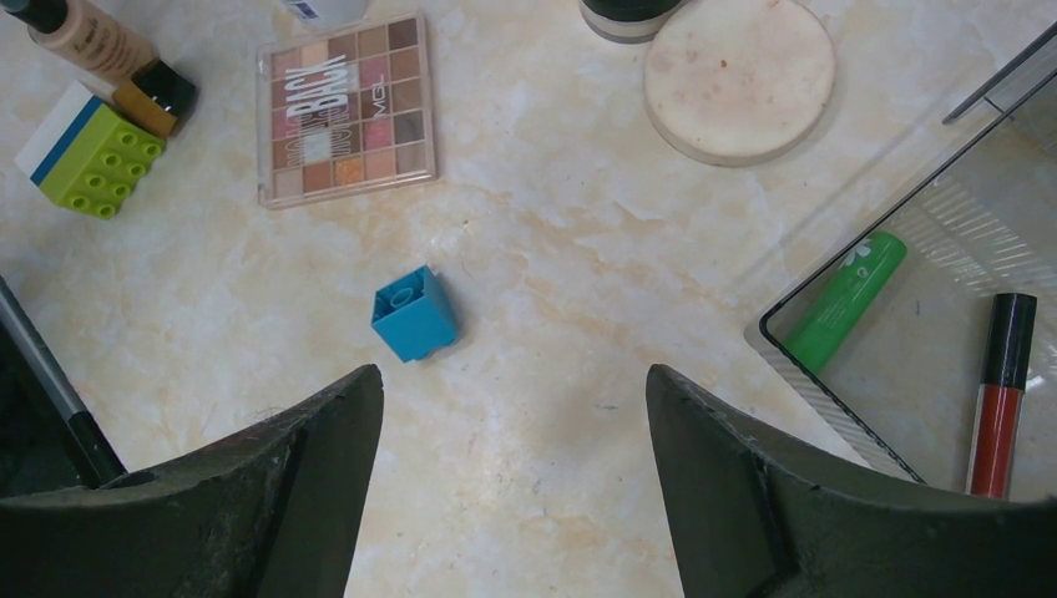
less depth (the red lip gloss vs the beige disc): The red lip gloss
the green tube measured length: 65 mm
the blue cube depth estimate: 259 mm
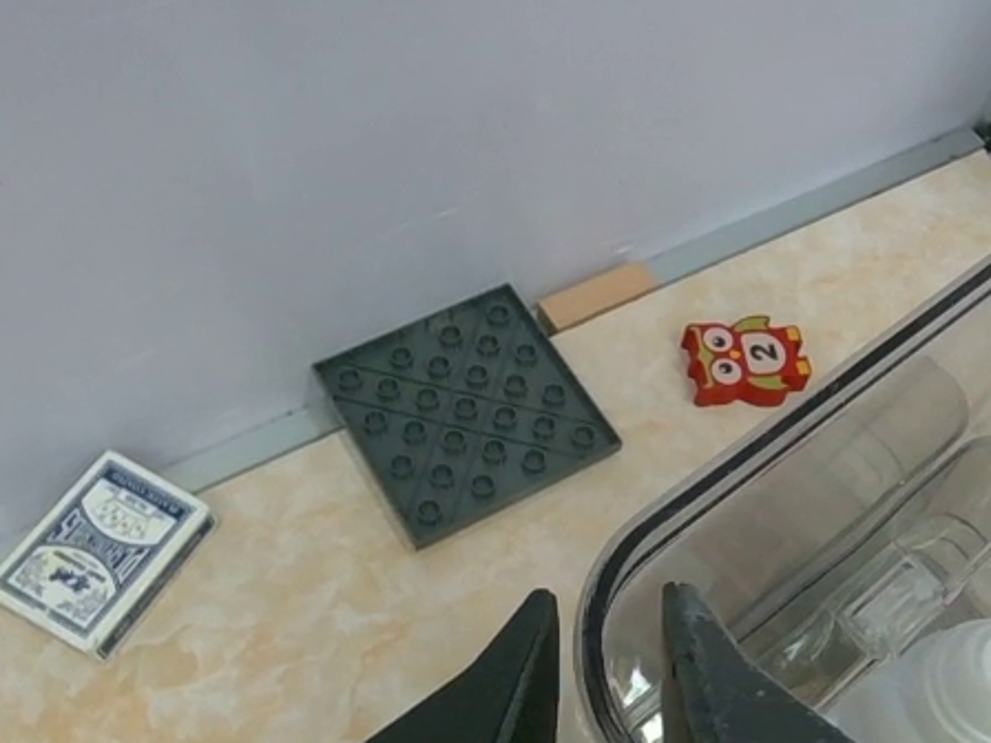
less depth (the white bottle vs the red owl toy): The white bottle
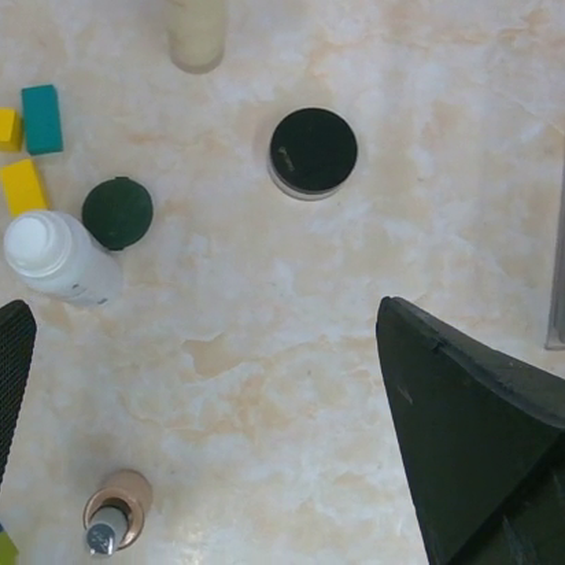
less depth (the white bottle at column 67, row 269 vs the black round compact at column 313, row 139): The white bottle
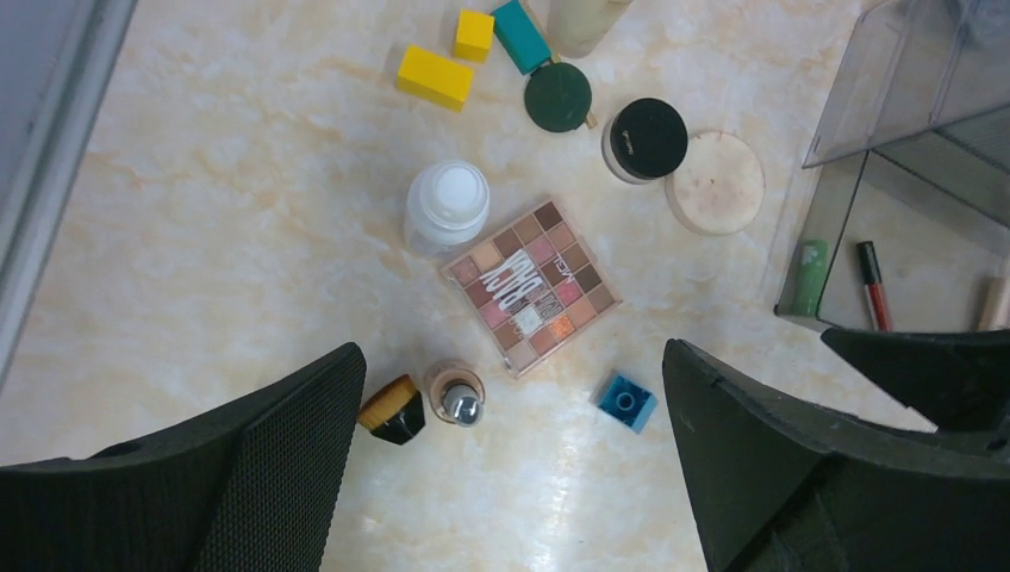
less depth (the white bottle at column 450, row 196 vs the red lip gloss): The white bottle
